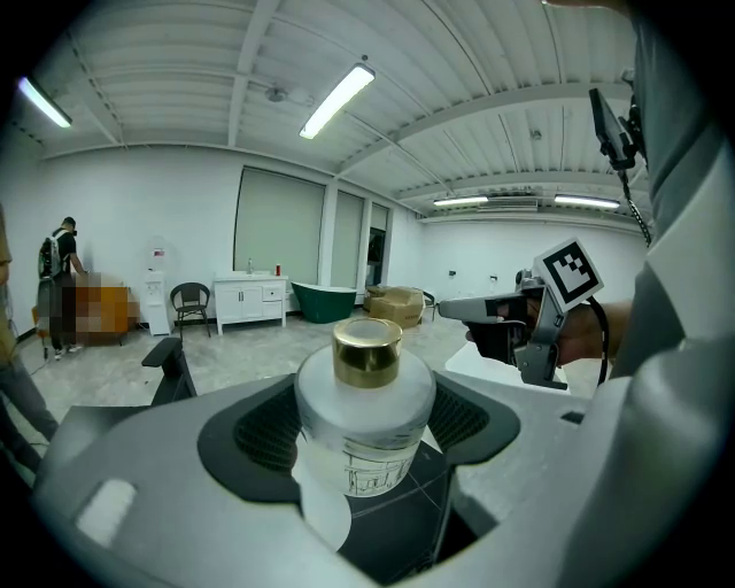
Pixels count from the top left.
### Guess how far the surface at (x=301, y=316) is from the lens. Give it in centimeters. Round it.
319

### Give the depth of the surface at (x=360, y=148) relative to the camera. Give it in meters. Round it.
2.37

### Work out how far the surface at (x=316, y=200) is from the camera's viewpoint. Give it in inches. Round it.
126

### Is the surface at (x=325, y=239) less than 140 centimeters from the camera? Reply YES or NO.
NO

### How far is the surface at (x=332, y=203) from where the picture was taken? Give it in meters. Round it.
3.33

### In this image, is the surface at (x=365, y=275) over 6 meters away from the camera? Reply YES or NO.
NO

